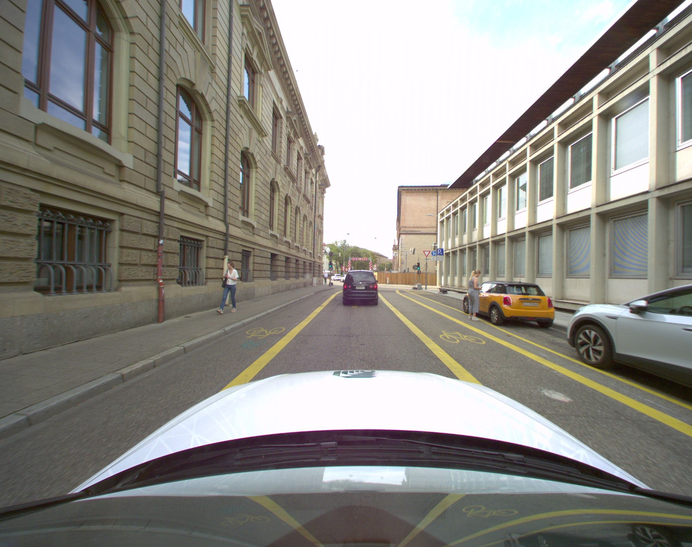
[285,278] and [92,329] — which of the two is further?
[285,278]

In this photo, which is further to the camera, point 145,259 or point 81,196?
point 145,259

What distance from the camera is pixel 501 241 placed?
17.0 meters

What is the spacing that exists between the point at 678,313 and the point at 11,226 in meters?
9.82

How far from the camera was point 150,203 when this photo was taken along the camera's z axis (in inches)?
266

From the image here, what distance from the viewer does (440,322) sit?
8.48 m

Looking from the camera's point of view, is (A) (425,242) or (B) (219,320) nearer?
(B) (219,320)

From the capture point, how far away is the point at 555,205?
469 inches

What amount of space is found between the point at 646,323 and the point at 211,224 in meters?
11.4

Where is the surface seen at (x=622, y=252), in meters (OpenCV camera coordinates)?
(9.62, -0.68, 9.18)

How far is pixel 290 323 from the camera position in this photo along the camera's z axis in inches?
319

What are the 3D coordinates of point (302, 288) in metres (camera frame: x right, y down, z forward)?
(-4.72, 1.54, 25.29)

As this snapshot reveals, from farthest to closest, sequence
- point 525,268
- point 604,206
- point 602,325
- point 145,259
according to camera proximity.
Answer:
point 525,268 → point 604,206 → point 145,259 → point 602,325

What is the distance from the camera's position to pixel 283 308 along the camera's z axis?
11873mm

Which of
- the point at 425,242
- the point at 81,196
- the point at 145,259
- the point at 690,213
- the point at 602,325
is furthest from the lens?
the point at 425,242

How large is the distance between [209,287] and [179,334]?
398cm

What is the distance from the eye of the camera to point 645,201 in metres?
8.23

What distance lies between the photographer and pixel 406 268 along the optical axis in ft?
154

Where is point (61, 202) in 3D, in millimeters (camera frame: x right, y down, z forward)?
(-5448, -1285, 4865)

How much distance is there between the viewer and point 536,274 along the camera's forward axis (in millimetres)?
13601

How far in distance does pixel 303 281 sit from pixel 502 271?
17.2 meters

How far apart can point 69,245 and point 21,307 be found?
1.54m

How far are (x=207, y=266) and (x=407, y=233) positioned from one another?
141 feet
